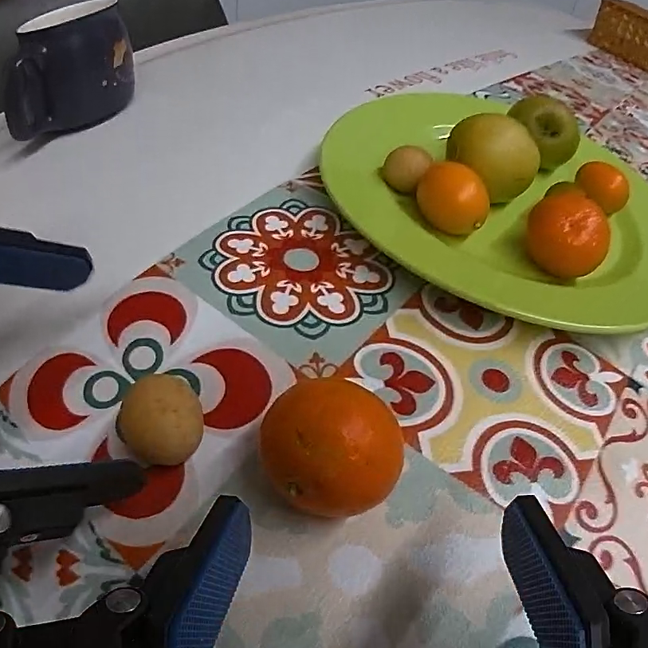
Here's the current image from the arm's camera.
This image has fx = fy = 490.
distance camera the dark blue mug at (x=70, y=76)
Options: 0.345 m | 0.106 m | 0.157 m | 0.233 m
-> 0.233 m
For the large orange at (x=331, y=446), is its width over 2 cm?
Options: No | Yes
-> Yes
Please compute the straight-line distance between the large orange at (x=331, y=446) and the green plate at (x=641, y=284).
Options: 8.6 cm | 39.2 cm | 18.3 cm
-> 18.3 cm
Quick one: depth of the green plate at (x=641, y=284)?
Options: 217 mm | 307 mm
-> 217 mm
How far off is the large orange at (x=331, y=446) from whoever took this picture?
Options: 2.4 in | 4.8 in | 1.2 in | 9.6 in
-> 4.8 in
